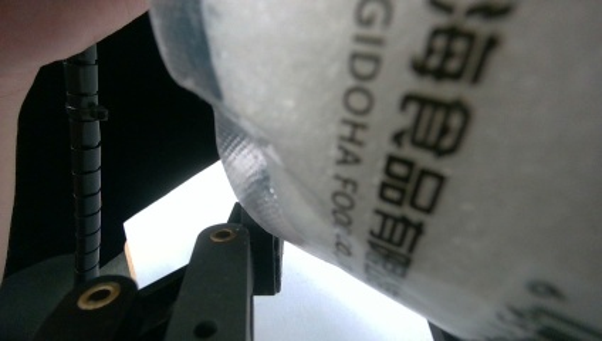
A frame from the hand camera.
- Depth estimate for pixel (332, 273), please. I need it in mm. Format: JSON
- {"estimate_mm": 247}
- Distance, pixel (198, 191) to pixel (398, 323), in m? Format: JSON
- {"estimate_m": 0.271}
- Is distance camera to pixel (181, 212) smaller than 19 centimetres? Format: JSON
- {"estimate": false}
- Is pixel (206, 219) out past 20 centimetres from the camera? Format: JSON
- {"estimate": true}
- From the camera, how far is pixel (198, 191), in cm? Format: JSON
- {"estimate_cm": 38.1}
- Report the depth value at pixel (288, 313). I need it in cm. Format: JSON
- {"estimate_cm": 23.6}
